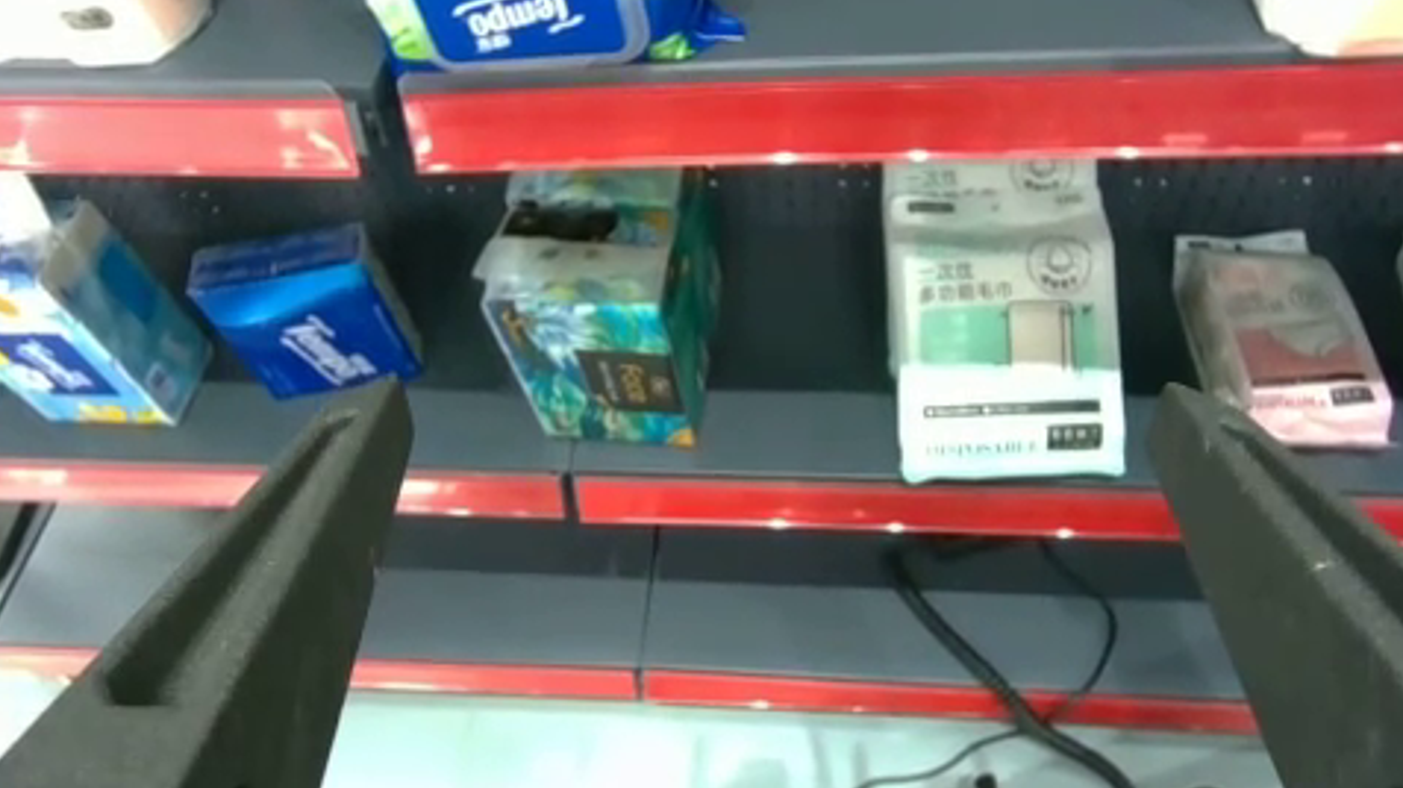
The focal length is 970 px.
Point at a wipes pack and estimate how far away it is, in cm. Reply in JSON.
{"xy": [998, 239], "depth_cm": 77.6}
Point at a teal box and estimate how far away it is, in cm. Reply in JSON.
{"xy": [45, 304], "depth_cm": 71.4}
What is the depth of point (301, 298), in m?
0.752
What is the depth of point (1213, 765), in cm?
111.0
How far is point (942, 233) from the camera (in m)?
0.782
